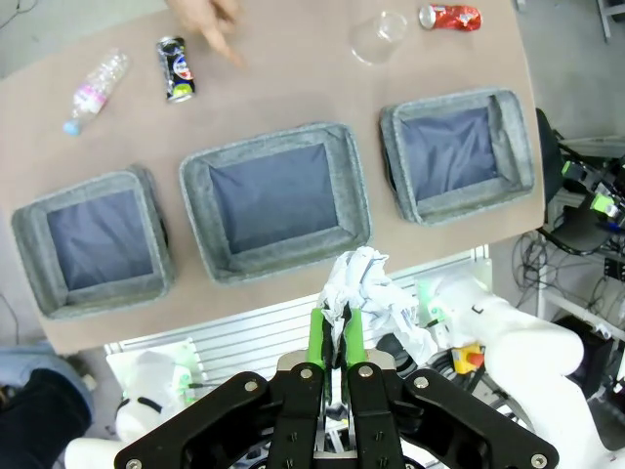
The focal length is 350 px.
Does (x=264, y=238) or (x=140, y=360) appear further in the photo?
(x=140, y=360)

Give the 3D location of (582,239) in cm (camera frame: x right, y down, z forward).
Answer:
(99.4, 0.2, 106.0)

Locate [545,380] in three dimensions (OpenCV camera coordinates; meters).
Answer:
(0.404, 0.249, 0.498)

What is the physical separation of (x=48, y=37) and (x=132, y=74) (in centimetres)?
128.2

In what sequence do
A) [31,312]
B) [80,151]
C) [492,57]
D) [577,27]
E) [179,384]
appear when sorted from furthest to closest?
[577,27]
[31,312]
[179,384]
[492,57]
[80,151]

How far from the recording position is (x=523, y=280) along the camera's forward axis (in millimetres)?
1891

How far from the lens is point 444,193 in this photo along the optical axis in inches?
26.71

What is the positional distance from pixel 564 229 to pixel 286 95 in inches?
44.26

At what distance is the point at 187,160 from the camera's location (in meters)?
0.506

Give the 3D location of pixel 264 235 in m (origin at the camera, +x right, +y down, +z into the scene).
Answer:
(-0.094, -0.006, 0.634)

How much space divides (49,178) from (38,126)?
107 millimetres

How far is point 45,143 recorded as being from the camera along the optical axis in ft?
1.692

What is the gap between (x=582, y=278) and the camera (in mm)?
1999

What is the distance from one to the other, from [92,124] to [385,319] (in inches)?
24.68

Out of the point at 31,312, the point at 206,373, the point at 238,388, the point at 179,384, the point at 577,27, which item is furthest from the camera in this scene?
the point at 577,27

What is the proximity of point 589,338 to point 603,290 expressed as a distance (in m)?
0.590

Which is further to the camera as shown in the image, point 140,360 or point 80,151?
point 140,360

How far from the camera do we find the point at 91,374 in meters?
1.515

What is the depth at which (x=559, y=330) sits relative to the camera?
1.848 feet

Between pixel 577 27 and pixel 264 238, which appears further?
pixel 577 27

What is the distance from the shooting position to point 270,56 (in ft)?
1.854

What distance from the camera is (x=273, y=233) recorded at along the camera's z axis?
0.636 meters

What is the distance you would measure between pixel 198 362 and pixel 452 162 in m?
0.749
